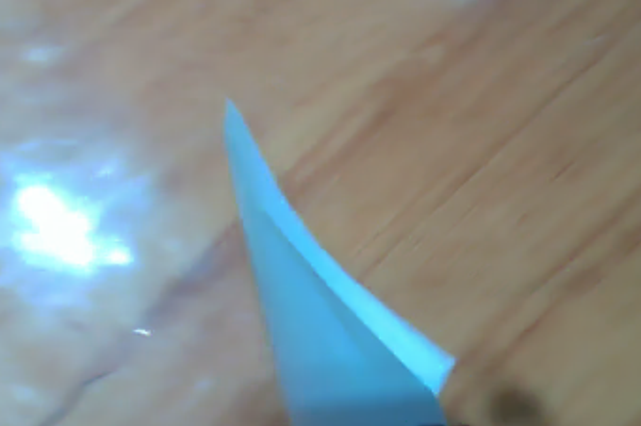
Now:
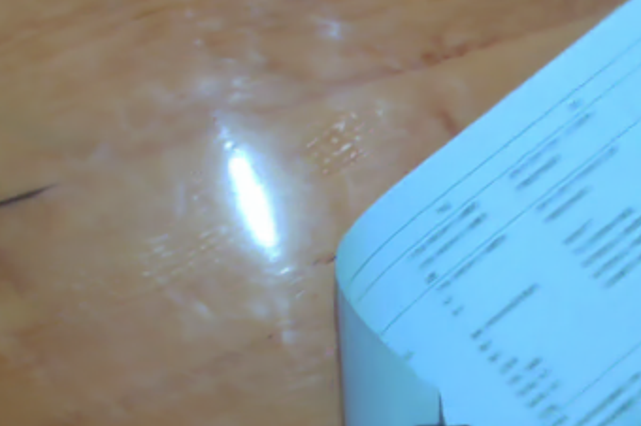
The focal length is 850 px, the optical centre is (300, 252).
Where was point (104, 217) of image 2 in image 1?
out of view
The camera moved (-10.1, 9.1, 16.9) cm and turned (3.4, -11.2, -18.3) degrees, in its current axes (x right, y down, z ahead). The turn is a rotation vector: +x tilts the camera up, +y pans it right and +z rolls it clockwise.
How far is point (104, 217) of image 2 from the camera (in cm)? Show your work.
Same point in image 1: out of view, so can't triangulate
Estimated depth ≈ 31.2 cm
